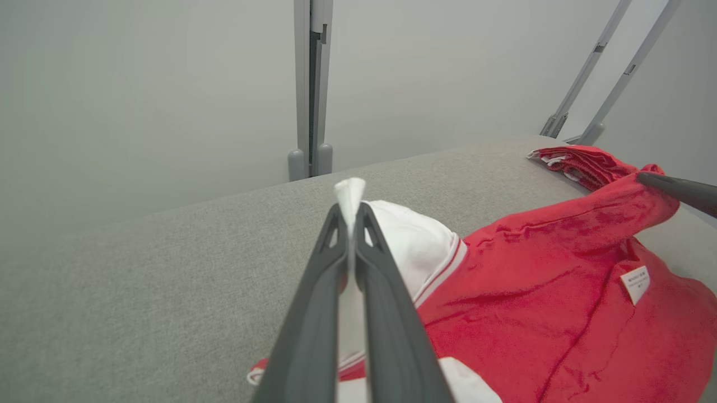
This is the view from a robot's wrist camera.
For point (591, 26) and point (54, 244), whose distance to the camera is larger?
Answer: Point (591, 26).
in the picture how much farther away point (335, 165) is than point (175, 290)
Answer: 512 mm.
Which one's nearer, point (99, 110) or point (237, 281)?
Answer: Point (237, 281).
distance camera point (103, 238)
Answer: 283 mm.
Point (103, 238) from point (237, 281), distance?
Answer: 169 mm.
